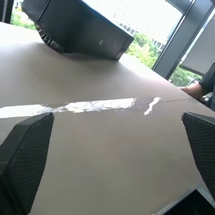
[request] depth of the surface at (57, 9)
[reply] 36.7cm
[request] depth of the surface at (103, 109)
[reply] 31.5cm
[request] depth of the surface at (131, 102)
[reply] 39.4cm
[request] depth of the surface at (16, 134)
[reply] 6.8cm
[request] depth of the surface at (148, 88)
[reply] 56.4cm
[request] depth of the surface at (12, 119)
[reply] 19.8cm
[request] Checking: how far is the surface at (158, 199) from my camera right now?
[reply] 19.8cm
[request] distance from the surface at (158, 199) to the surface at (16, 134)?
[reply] 18.5cm
